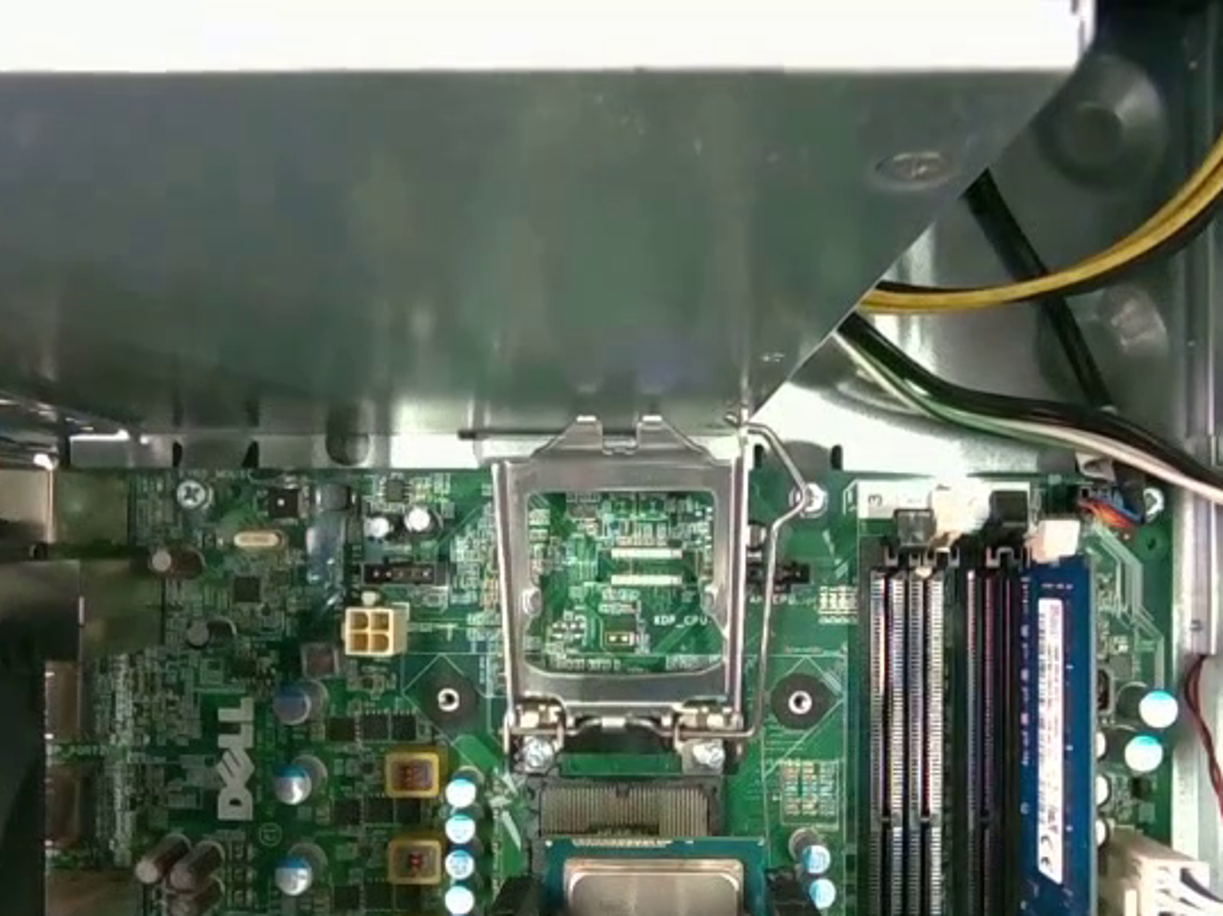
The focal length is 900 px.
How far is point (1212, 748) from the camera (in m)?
0.191
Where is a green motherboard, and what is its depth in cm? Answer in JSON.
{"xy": [326, 658], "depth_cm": 19.3}
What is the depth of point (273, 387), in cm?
14.9
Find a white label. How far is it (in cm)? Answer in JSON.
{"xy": [1049, 608], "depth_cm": 17.2}
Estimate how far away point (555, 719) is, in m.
0.190
